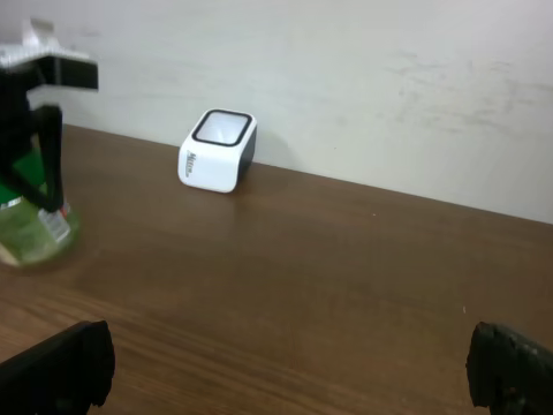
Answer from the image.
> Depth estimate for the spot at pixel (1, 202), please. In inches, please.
10.5 inches.
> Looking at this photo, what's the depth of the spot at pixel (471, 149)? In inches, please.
21.8 inches.
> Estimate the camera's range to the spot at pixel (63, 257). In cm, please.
38.7 centimeters.
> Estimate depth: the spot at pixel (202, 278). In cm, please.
38.0 centimeters.
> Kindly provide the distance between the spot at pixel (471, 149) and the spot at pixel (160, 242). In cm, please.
46.2 centimeters.
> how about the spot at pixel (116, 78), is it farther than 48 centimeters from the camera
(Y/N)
Y.
